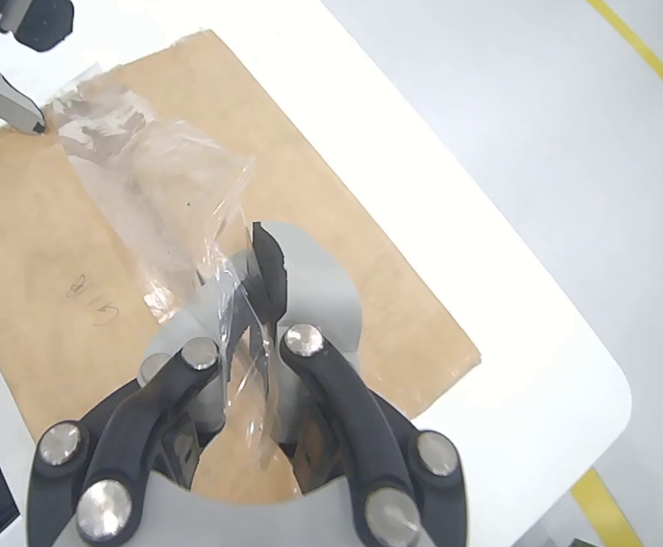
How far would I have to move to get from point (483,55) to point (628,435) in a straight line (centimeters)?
135.2 centimeters.
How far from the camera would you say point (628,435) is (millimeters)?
1231 millimeters.
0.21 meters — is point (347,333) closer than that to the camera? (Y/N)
Y.
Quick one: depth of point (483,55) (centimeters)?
148.3 centimeters.
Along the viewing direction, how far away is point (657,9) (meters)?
1.874 meters.
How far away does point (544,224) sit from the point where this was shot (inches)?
52.9 inches.
